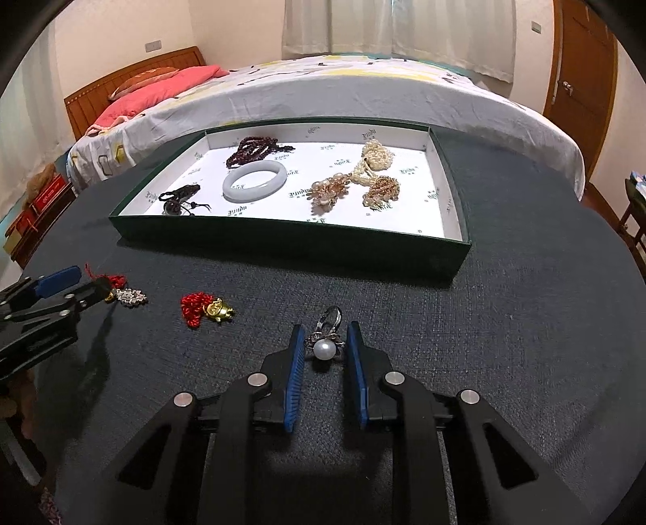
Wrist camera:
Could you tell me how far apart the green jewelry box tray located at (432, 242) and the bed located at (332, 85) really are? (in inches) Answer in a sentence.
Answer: It's about 17.2 inches.
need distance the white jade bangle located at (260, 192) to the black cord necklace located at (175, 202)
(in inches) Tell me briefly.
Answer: Looks like 3.8 inches.
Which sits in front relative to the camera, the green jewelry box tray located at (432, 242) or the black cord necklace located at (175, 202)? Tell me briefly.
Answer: Should be the green jewelry box tray.
